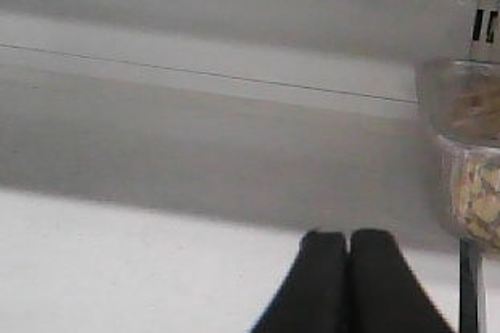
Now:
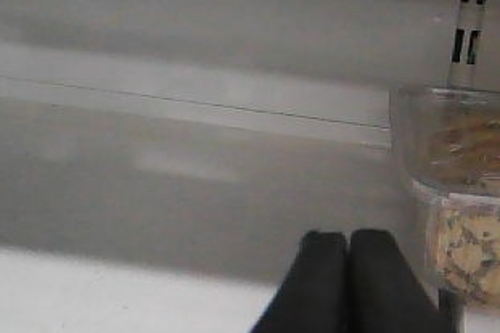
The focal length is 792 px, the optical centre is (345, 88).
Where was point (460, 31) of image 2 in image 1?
[480, 11]
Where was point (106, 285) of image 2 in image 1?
[162, 230]
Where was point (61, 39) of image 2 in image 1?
[111, 18]
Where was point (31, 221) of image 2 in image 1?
[91, 177]
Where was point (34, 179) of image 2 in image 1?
[90, 142]
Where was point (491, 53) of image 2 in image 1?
out of view
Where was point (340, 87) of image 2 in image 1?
[367, 63]
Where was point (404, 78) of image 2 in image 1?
[427, 54]
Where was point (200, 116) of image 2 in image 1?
[237, 90]
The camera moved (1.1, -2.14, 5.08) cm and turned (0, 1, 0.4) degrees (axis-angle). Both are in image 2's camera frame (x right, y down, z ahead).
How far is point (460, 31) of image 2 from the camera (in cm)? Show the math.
Same point in image 1: (480, 11)
Lens distortion: small
Corrected for the turn = (480, 11) rotated by (0, -1, -0.4) degrees = (465, 10)
Shift in y = 10 - 31 = -21 px
Pixels from centre = 10 - 88 = -78 px
Depth = (focal length * move down - pixels from centre * move ahead) / shift = (792 * (-2.14) - (-78) * 5.08) / (-21) = (-1694.88 - (-396.24)) / (-21) = -1298.64 / (-21) = 61.8 cm
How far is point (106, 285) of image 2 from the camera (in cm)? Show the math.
Same point in image 1: (162, 230)
Lens distortion: small
Corrected for the turn = (162, 230) rotated by (0, -1, -0.4) degrees = (148, 232)
Shift in y = 232 - 285 = -53 px
Pixels from centre = 232 - 88 = 144 px
Depth = (focal length * move down - pixels from centre * move ahead) / shift = (792 * (-2.14) - 144 * 5.08) / (-53) = (-1694.88 - 731.52) / (-53) = -2426.4 / (-53) = 45.8 cm
